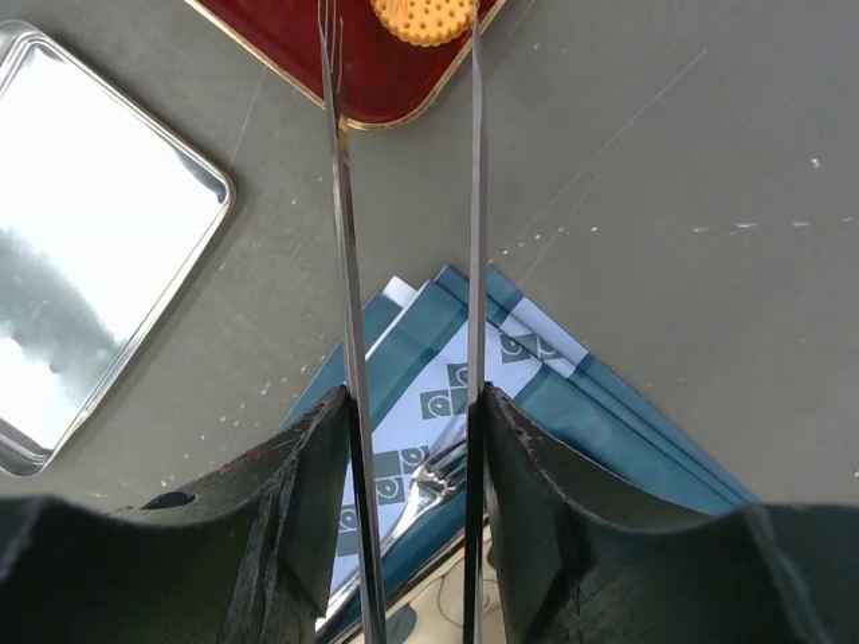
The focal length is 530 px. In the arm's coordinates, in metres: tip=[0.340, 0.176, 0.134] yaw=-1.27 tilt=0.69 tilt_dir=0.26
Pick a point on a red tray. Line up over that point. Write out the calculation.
Red tray: at (395, 79)
Going straight down, the gripper lands at: (412, 326)
Gap right in the picture ≈ -0.008 m
Gap up in the picture ≈ 0.112 m
Picture right, in the arm's axes = (cos(yaw), sin(yaw)) = (cos(-1.27), sin(-1.27)) = (0.296, -0.955)
Picture up, in the arm's axes = (-sin(yaw), cos(yaw)) = (0.955, 0.296)
Move = gap right · picture right + gap up · picture up = -0.008 · (0.296, -0.955) + 0.112 · (0.955, 0.296) = (0.105, 0.041) m
Goal = tip + move = (0.340, 0.176) + (0.105, 0.041) = (0.445, 0.217) m
Distance to move = √(0.105² + 0.041²) = 0.113 m
Lined up before the move (within 0.02 m)? 0.113 ≥ 0.02, so no
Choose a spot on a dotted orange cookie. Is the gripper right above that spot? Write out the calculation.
Dotted orange cookie: at (427, 23)
Going straight down, the gripper lands at: (412, 326)
Gap right in the picture ≈ 0.005 m
Gap up in the picture ≈ 0.132 m
Picture right, in the arm's axes = (cos(yaw), sin(yaw)) = (cos(-1.27), sin(-1.27)) = (0.296, -0.955)
Picture up, in the arm's axes = (-sin(yaw), cos(yaw)) = (0.955, 0.296)
Move = gap right · picture right + gap up · picture up = 0.005 · (0.296, -0.955) + 0.132 · (0.955, 0.296) = (0.128, 0.034) m
Goal = tip + move = (0.340, 0.176) + (0.128, 0.034) = (0.468, 0.210) m
Distance to move = √(0.128² + 0.034²) = 0.132 m
Lined up (within 0.02 m)? 0.132 ≥ 0.02, so no
